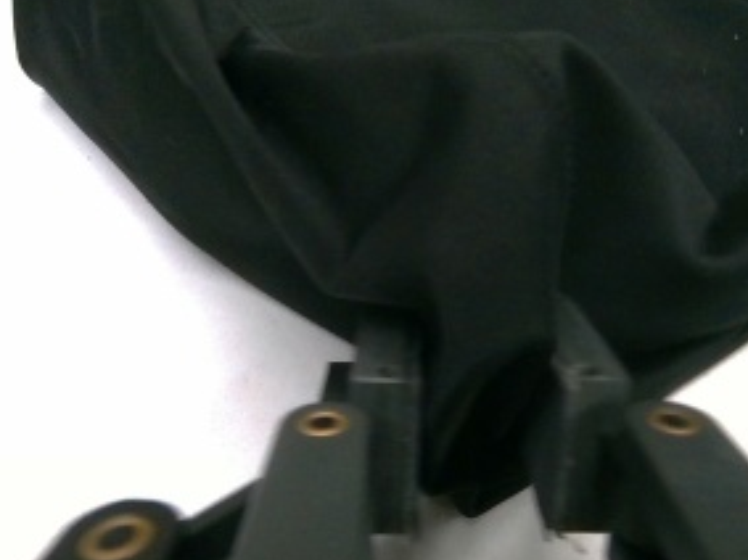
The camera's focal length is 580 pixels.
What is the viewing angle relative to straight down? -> 33°
